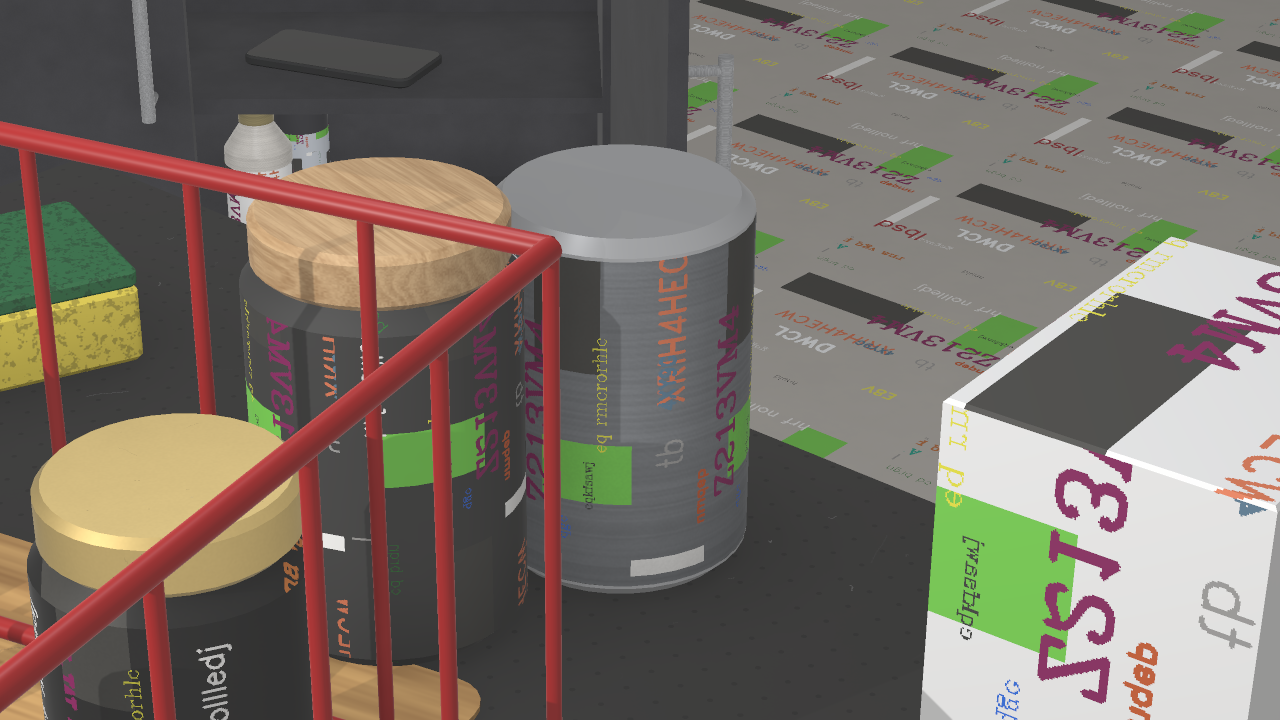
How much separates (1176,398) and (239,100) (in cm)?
162.4

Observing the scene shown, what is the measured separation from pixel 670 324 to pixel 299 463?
220 mm

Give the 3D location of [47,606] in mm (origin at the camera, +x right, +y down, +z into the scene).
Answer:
(-129, 54, 545)

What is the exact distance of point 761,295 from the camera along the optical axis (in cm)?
247.1

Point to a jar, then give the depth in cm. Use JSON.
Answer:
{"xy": [326, 363], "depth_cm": 62.7}

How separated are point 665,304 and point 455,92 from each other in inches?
55.19

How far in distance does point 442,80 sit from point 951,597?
1618 millimetres

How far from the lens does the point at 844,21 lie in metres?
3.198

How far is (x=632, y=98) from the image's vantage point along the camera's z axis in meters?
1.882

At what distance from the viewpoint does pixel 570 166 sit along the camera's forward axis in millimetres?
703

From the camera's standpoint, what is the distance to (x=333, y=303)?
622mm

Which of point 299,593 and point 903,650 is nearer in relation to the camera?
point 299,593

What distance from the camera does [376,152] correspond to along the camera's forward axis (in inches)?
89.74

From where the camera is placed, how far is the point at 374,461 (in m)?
0.595

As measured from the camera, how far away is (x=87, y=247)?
83.6cm

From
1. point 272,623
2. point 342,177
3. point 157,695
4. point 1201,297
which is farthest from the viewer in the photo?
point 342,177

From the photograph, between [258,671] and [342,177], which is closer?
[258,671]

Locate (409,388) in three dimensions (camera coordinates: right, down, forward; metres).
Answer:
(-0.058, 0.007, 0.629)
